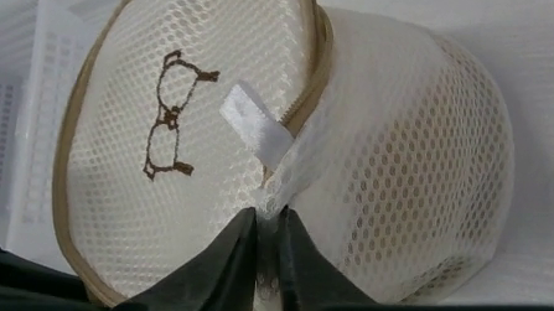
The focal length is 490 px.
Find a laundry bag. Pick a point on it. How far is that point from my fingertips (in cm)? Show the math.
Where the fingertips would meet: pixel (267, 221), depth ≈ 14.9 cm
Laundry bag: pixel (218, 20), depth ≈ 18.6 cm
Ahead = object depth - fingertip depth = 18.6 - 14.9 = 3.7 cm
Right of the fingertips ≈ -2.0 cm
Down from the fingertips ≈ -7.2 cm
Straight-line distance = sqrt(ahead^2 + right^2 + down^2) = sqrt(3.7^2 + (-2.0)^2 + (-7.2)^2) = 8.3 cm
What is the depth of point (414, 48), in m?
0.195
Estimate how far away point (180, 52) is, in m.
0.199
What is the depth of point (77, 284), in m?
0.224
